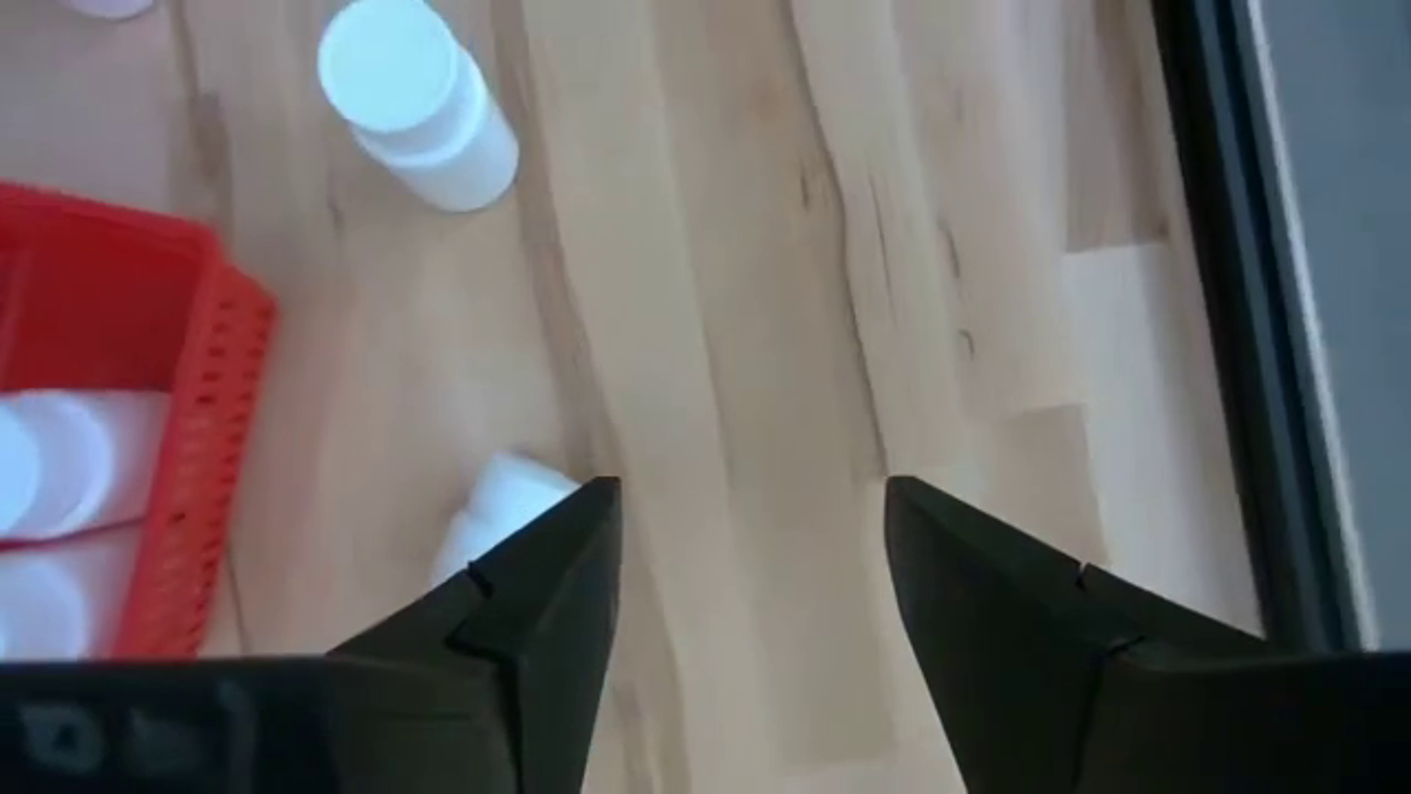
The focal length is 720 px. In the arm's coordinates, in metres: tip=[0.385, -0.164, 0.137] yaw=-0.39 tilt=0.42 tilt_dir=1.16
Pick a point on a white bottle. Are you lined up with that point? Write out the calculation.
White bottle: at (80, 437)
Going straight down, the gripper lands at: (731, 469)
Gap right in the image: about -0.176 m
Gap up in the image: about 0.010 m
Image right, in the arm's axes = (cos(yaw), sin(yaw)) = (cos(-0.39), sin(-0.39)) = (0.925, -0.380)
Image up, in the arm's axes = (-sin(yaw), cos(yaw)) = (0.380, 0.925)
Move = gap right * image right + gap up * image up = -0.176 * (0.925, -0.380) + 0.010 * (0.380, 0.925) = (-0.159, 0.076) m
Target = tip + move = (0.385, -0.164) + (-0.159, 0.076) = (0.226, -0.088) m
Length of the move = sqrt((-0.159)^2 + 0.076^2) = 0.176 m
Lined up (within 0.02 m)? 0.176 >= 0.02, so no
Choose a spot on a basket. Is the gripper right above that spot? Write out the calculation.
Basket: at (135, 312)
Going straight down, the gripper lands at: (731, 469)
Gap right in the image: about -0.204 m
Gap up in the image: about 0.052 m
Image right, in the arm's axes = (cos(yaw), sin(yaw)) = (cos(-0.39), sin(-0.39)) = (0.925, -0.380)
Image up, in the arm's axes = (-sin(yaw), cos(yaw)) = (0.380, 0.925)
Move = gap right * image right + gap up * image up = -0.204 * (0.925, -0.380) + 0.052 * (0.380, 0.925) = (-0.169, 0.126) m
Target = tip + move = (0.385, -0.164) + (-0.169, 0.126) = (0.216, -0.038) m
Length of the move = sqrt((-0.169)^2 + 0.126^2) = 0.211 m
Lined up (within 0.02 m)? 0.211 >= 0.02, so no
